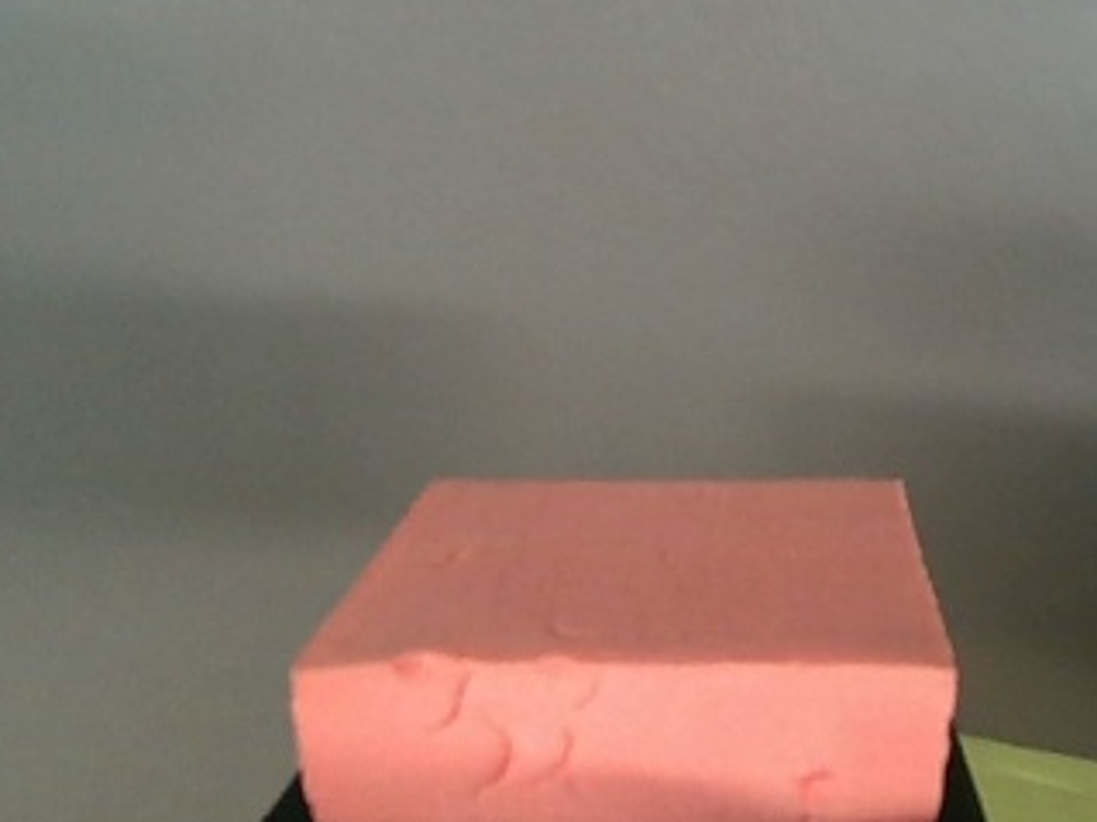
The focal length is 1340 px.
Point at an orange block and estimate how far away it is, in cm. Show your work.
Position in the image: (624, 727)
Edge pixels: (311, 801), (937, 801)
Size in the image = 937 - 311 = 626 px
Actual size ≈ 5.9 cm
Depth = focal length · actual size / size in the image = 1340 · 5.9 / 626 = 12.6 cm
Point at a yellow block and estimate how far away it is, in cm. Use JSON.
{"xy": [1050, 803], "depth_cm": 35.4}
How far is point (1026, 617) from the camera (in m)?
0.378
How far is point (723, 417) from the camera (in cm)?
35.8
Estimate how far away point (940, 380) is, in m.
0.359
